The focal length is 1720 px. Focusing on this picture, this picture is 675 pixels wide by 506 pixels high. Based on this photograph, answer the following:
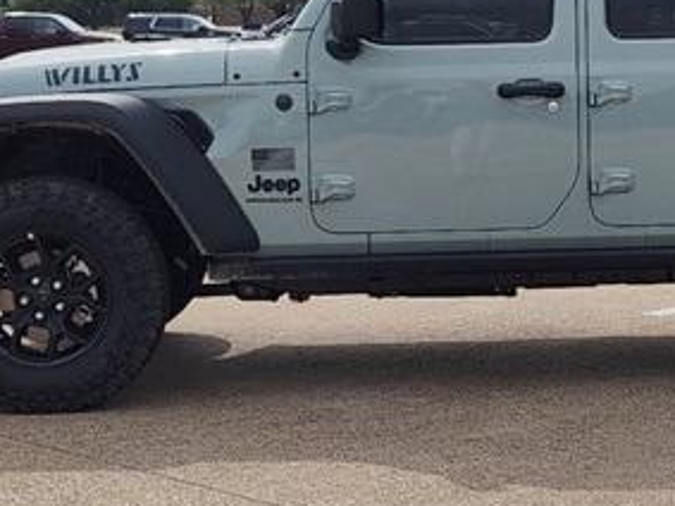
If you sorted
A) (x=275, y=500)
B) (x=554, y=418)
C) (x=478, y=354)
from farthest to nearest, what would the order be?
(x=478, y=354), (x=554, y=418), (x=275, y=500)

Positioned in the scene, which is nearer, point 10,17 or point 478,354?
point 478,354

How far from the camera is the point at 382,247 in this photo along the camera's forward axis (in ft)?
22.1

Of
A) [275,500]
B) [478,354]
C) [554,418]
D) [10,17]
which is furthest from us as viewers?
[10,17]

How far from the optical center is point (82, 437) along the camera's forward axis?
628 centimetres

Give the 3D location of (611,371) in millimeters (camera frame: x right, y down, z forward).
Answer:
(1154, 498, 7224)

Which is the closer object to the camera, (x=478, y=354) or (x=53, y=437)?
(x=53, y=437)

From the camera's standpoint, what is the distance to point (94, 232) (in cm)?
660

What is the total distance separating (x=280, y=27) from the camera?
22.9 ft

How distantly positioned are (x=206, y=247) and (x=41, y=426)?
903mm

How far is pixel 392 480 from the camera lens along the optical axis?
5.56m

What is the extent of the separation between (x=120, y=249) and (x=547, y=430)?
1752 mm

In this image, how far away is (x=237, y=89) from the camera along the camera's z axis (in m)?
6.71

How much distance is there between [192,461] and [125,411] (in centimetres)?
88

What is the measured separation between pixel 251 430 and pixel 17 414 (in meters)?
0.98

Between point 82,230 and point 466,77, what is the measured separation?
5.18ft

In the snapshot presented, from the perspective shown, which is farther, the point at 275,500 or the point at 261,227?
the point at 261,227

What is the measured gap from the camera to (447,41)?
670cm

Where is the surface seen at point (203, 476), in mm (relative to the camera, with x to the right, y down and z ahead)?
(-432, 723, 5691)

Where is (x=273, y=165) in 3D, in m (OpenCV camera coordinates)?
(-0.25, -0.34, 6.70)

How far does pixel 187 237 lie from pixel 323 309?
1986mm

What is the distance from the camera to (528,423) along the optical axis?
6.30 m

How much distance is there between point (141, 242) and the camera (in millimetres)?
6610
